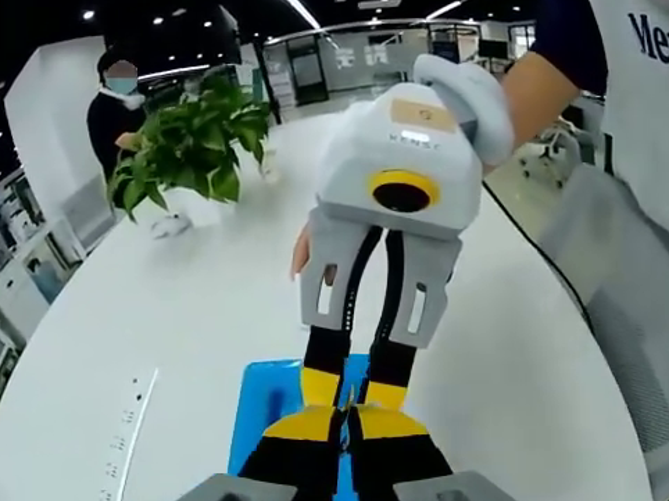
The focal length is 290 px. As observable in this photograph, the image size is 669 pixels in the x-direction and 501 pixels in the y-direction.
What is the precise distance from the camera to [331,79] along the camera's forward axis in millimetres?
5549

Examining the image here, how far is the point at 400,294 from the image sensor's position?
14.6 cm

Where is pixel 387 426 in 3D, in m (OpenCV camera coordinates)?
(0.018, 0.060, 0.085)

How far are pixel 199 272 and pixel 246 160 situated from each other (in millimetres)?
717

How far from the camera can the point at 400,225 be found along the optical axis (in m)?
0.141

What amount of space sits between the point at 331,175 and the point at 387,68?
653.4 centimetres

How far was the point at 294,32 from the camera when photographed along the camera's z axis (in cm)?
493.6

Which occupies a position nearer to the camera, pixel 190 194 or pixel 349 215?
pixel 349 215

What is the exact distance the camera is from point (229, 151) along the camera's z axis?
0.554 metres

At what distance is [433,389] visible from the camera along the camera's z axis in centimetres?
25.6

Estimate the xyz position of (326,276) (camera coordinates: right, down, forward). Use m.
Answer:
(-0.004, 0.014, 0.154)

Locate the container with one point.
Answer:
[257,405]

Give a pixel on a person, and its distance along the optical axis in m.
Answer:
[117,107], 0.948 m

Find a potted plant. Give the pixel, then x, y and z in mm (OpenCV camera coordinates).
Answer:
(192, 149), at (-271, -198, 490)

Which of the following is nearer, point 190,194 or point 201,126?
point 201,126

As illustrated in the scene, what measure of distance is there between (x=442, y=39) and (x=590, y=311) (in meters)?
6.615

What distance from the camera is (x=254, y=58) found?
148.1cm

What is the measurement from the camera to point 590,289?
295 millimetres

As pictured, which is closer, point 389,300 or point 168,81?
point 389,300

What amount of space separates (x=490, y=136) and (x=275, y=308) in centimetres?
34.6
